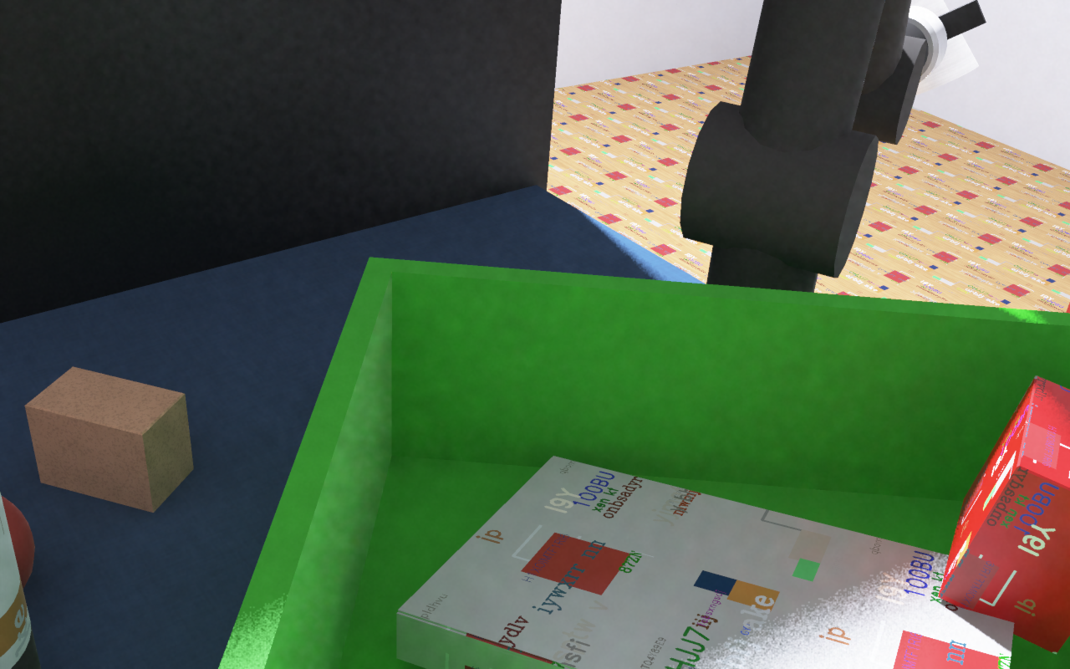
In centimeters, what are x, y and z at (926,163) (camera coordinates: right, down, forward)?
(127.3, -55.5, 363.6)

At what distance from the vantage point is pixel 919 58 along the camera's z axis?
0.859 meters

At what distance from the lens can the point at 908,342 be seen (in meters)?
0.575

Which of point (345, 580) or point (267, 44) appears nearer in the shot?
point (345, 580)

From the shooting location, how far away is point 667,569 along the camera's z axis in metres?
0.502

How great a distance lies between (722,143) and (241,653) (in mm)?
385

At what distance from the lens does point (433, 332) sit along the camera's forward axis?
58.4cm

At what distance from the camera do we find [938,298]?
284.3cm

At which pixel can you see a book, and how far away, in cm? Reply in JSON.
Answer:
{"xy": [683, 589], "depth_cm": 48.7}

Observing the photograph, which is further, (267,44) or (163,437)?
(267,44)

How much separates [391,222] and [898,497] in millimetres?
446

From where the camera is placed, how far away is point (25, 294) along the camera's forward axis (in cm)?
72.3

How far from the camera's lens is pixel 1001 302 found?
2.851m

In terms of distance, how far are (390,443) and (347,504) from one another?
0.449ft

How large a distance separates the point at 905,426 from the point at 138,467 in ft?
1.318

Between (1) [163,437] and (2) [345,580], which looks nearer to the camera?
(2) [345,580]

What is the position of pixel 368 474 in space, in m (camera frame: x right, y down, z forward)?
(-0.080, 0.068, 0.539)

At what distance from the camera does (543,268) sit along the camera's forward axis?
83.5 centimetres
